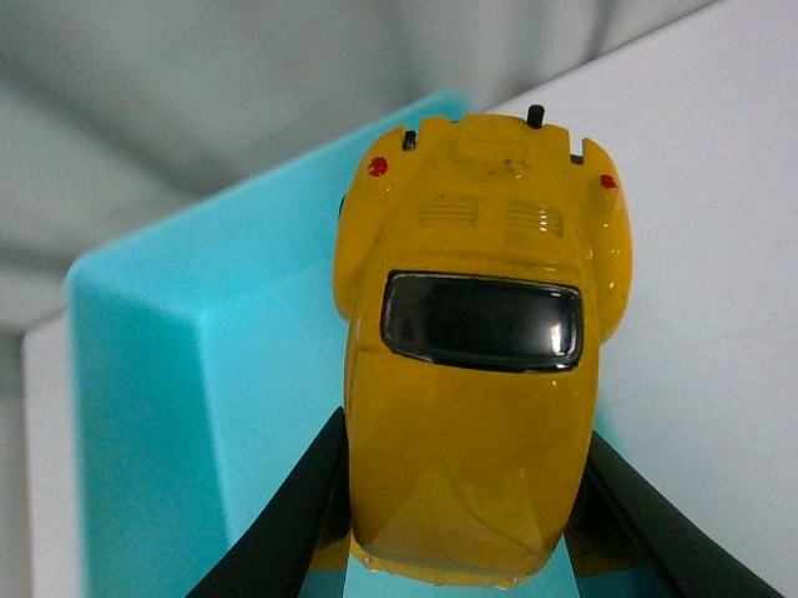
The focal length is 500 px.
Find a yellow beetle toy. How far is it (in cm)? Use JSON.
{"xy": [480, 361], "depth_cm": 6.6}
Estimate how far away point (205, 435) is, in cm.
32.5
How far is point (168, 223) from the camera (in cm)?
26.3
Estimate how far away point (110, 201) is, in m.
0.293
